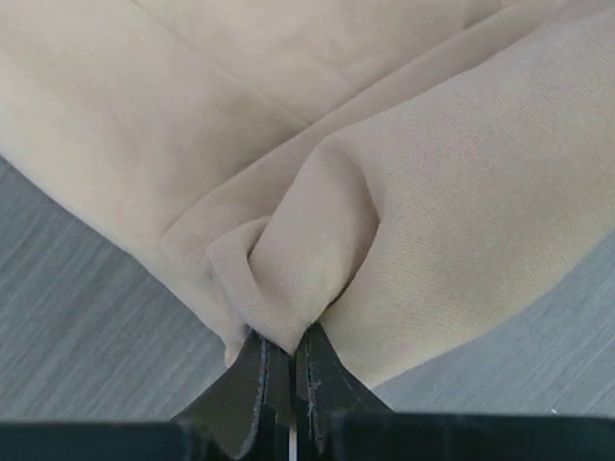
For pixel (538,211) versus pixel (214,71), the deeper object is pixel (214,71).
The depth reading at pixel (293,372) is 4 in.
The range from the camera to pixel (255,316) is 5 in.
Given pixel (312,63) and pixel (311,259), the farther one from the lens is pixel (312,63).
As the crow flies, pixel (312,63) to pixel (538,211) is 5 in.
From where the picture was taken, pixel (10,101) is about 9 in away.
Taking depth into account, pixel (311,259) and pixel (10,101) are 7 in apart.
